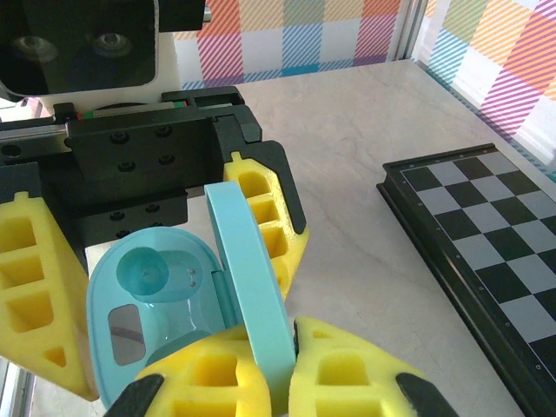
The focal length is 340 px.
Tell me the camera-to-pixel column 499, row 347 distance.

32.7 centimetres.

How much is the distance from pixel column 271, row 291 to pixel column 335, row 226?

39.1 centimetres.

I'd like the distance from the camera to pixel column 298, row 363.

6.7 centimetres.

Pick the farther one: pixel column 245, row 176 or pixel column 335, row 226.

Pixel column 335, row 226.

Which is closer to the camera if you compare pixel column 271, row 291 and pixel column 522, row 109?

Pixel column 271, row 291.

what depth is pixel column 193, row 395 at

5.8 centimetres.

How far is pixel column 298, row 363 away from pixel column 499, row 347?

35.2 centimetres.

